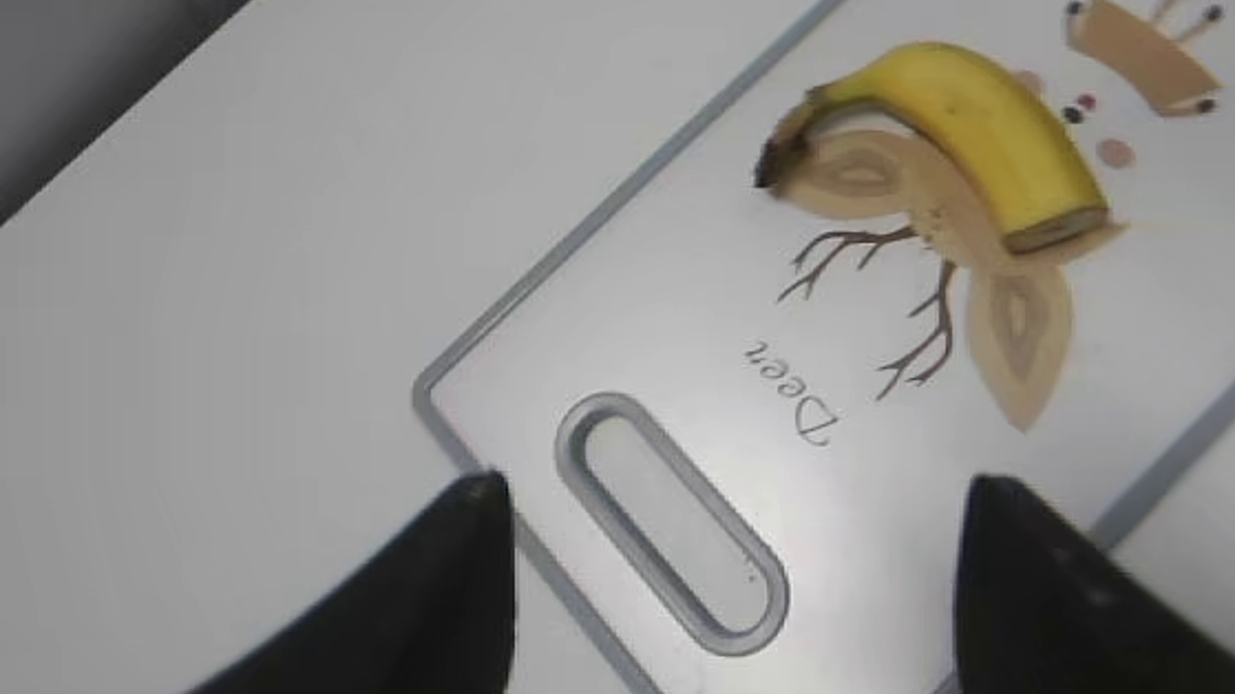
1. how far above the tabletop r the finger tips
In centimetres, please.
28
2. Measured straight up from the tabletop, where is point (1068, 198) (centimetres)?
3
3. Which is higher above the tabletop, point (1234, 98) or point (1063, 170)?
point (1063, 170)
